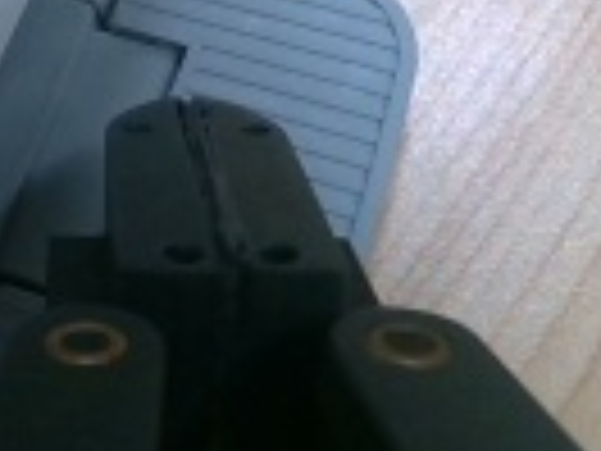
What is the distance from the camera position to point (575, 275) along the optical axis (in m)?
0.124

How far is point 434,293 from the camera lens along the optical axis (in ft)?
0.403

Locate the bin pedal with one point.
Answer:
(270, 70)

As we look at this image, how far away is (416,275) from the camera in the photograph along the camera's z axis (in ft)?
0.405

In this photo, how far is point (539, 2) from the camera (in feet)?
0.443
